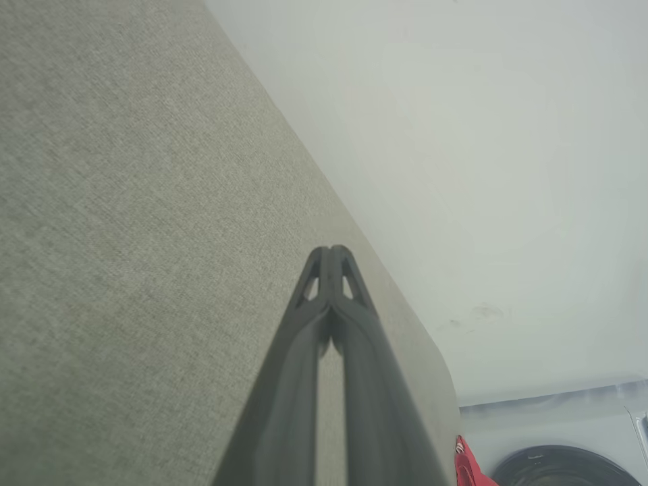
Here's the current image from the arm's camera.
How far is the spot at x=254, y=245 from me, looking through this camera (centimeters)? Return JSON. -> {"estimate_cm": 25.6}
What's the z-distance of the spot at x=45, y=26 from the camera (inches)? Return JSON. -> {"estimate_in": 6.6}
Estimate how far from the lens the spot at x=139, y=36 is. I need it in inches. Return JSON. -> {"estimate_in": 8.8}
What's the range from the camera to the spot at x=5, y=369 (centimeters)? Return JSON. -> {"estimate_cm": 12.1}
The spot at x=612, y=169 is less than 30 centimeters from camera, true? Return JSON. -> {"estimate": false}
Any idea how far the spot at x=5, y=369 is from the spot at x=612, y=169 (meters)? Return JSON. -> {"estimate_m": 0.830}
